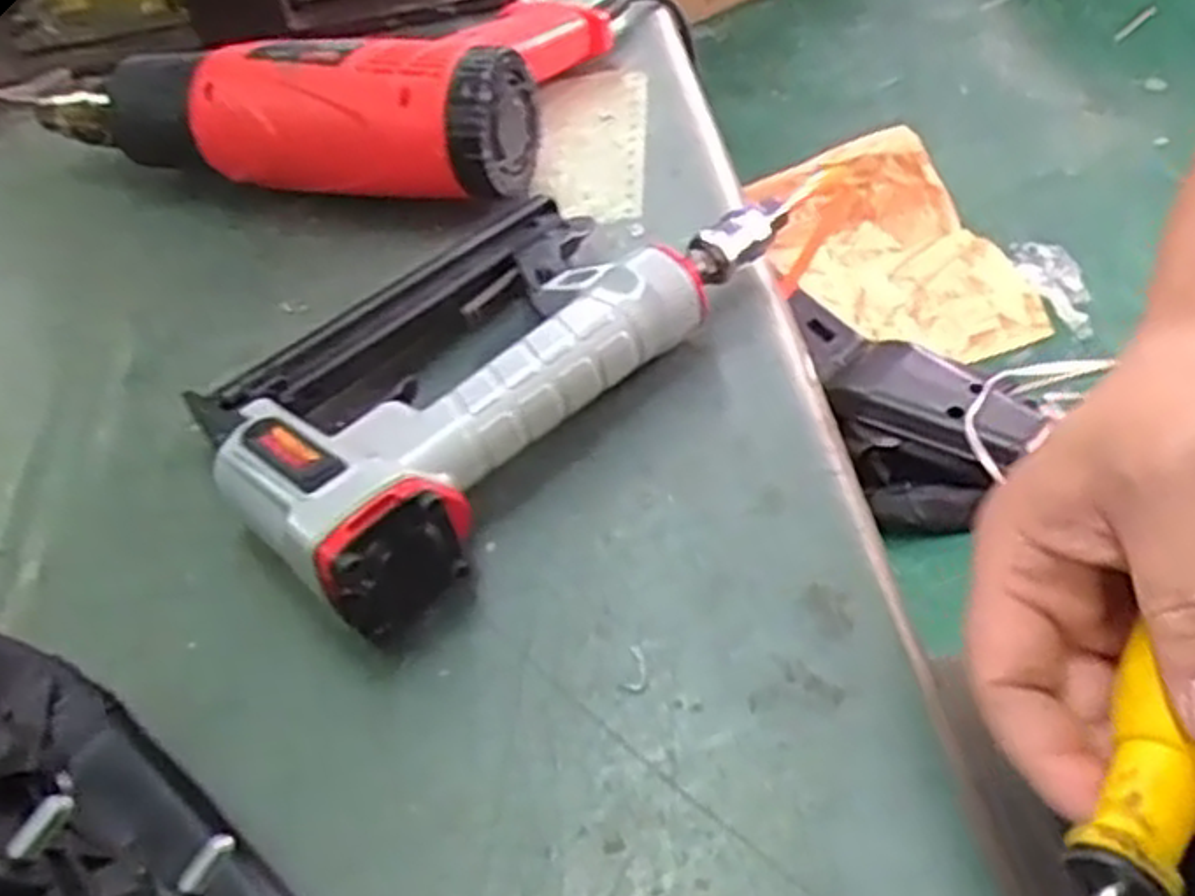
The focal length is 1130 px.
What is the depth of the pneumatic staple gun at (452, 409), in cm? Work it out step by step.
Endpoints: (356, 633), (785, 204)
Real span ≈ 23.6 cm
Span in the image = √((785 - 356)² + (633 - 204)²) = 607 px
Distance from the camera = focal length × real span / span in the image = 1130 × 23.6 / 607 = 43.9 cm
